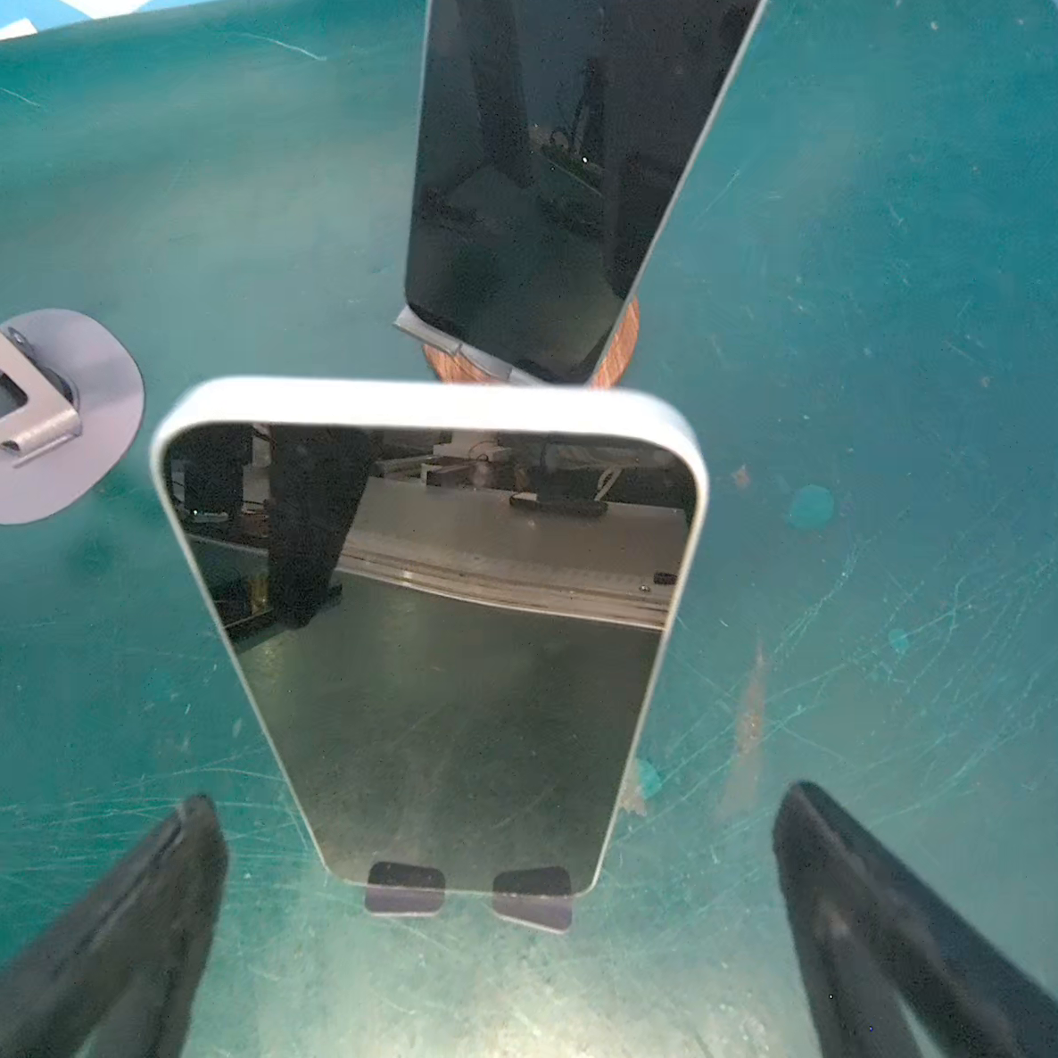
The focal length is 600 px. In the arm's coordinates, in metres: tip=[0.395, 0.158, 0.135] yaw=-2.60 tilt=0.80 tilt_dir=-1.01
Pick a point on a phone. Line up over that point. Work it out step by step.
Phone: at (444, 628)
Spot straight below the gripper: (483, 794)
Error right in the image ≈ -0.006 m
Error up in the image ≈ 0.028 m
Image right, in the arm's axes = (cos(yaw), sin(yaw)) = (cos(-2.60), sin(-2.60)) = (-0.857, -0.516)
Image up, in the arm's axes = (-sin(yaw), cos(yaw)) = (0.516, -0.857)
Move = error right · image right + error up · image up = -0.006 · (-0.857, -0.516) + 0.028 · (0.516, -0.857) = (0.020, -0.021) m
Goal = tip + move = (0.395, 0.158) + (0.020, -0.021) = (0.415, 0.137) m
Distance to move = √(0.020² + (-0.021)²) = 0.029 m
Lined up before the move (within 0.02 m)? 0.029 ≥ 0.02, so no
